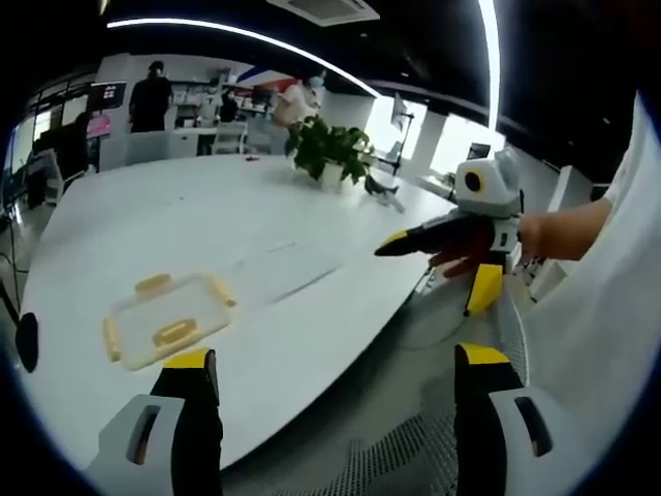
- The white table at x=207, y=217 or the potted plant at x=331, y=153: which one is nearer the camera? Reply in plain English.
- From the camera's viewpoint, the closer of the white table at x=207, y=217 and the potted plant at x=331, y=153 is the white table.
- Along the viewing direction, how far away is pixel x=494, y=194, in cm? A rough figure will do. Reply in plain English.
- The distance between the lens and pixel x=494, y=194 is 19 cm.
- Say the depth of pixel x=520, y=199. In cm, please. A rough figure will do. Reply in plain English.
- Seen from the camera, pixel x=520, y=199 lies at a depth of 18 cm.
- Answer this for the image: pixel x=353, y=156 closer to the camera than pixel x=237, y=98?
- Yes.
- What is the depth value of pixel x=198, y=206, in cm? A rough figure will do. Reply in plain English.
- Pixel x=198, y=206 lies at roughly 49 cm from the camera.
